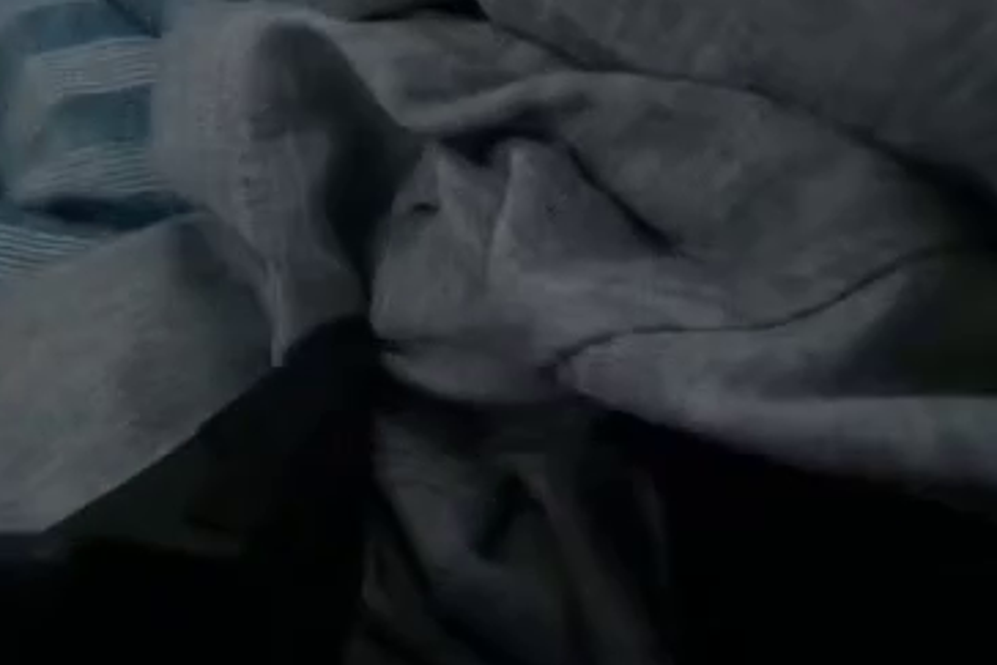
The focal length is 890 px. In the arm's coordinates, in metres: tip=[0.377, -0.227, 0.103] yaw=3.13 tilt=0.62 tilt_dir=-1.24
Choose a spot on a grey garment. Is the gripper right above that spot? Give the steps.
Grey garment: at (636, 203)
Where the gripper would land: (503, 358)
Gap right in the picture ≈ 0.016 m
Gap up in the picture ≈ 0.014 m
Picture right, in the arm's axes = (cos(yaw), sin(yaw)) = (cos(3.13), sin(3.13)) = (-1.000, 0.012)
Picture up, in the arm's axes = (-sin(yaw), cos(yaw)) = (-0.012, -1.000)
Move = gap right × picture right + gap up × picture up = 0.016 × (-1.000, 0.012) + 0.014 × (-0.012, -1.000) = (-0.016, -0.014) m
New position = tip + move = (0.377, -0.227) + (-0.016, -0.014) = (0.361, -0.241) m
Length of the move = √((-0.016)² + (-0.014)²) = 0.021 m
Lined up (within 0.02 m)? 0.021 ≥ 0.02, so no
